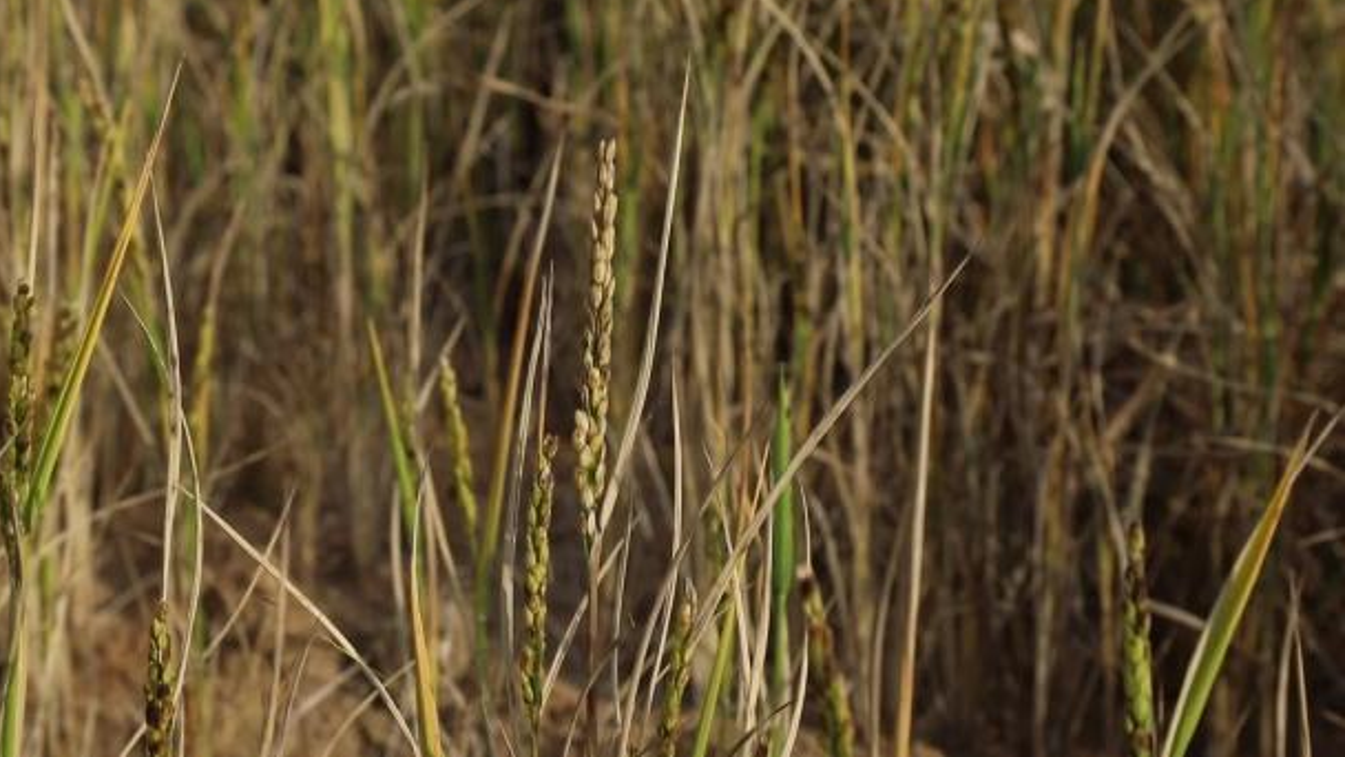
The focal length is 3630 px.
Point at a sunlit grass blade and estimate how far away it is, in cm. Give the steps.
Pixel: (89, 330)
Edges: (27, 525), (178, 69)
Size in the image = sqrt((178 - 27)**2 + (525 - 69)**2) = 480 px
Physical size ~ 19.0 cm
Distance from the camera = focal length * physical size / size in the image = 3630 * 19.0 / 480 = 143.7 cm
